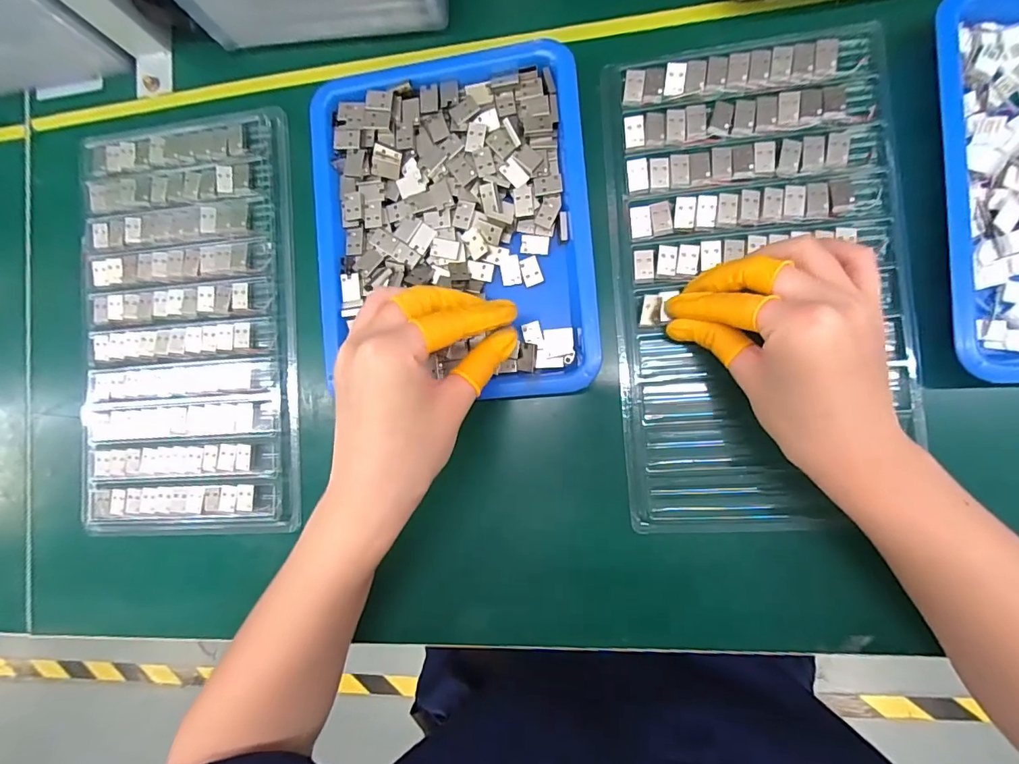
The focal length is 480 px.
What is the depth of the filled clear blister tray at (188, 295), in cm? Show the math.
Edges: (183, 122), (191, 532)
Physical span ≈ 29.3 cm
Span in the image = √((191 − 183)² + (532 − 122)²) = 410 px
Distance = focal length × physical span / span in the image = 480 × 29.3 / 410 = 34.3 cm
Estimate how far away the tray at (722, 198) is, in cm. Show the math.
Edges: (741, 41), (784, 529)
Physical span ≈ 29.4 cm
Span in the image = √((784 − 741)² + (529 − 41)²) = 490 px
Distance = focal length × physical span / span in the image = 480 × 29.4 / 490 = 28.8 cm
